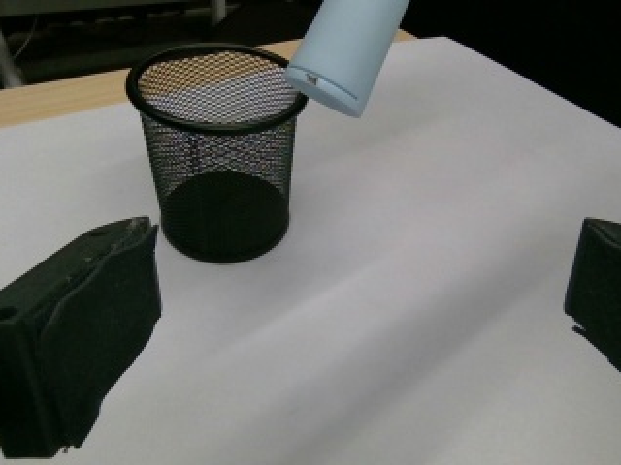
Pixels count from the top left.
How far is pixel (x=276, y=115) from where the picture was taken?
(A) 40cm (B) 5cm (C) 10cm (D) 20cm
D

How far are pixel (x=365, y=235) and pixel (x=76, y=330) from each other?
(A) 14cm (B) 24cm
B

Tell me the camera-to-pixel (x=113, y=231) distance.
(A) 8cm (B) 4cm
A

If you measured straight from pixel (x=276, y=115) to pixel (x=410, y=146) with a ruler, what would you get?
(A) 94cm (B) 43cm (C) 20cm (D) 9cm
C

